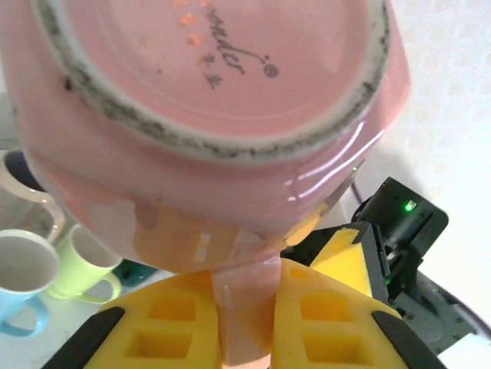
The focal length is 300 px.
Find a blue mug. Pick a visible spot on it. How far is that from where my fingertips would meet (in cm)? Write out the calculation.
Where the fingertips would meet: at (247, 277), depth: about 9.5 cm
Blue mug: at (29, 261), depth: about 36.0 cm
Ahead = object depth - fingertip depth = 36.0 - 9.5 = 26.5 cm
Right of the fingertips: about -26.1 cm
Down from the fingertips: about 6.5 cm
Straight-line distance = sqrt(ahead^2 + right^2 + down^2) = sqrt(26.5^2 + (-26.1)^2 + 6.5^2) = 37.8 cm
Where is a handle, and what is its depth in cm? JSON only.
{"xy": [34, 303], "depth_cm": 32.5}
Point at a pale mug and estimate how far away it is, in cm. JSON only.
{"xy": [87, 263], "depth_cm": 39.8}
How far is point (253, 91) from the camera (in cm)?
6.1
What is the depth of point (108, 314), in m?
0.061
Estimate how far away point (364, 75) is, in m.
0.062
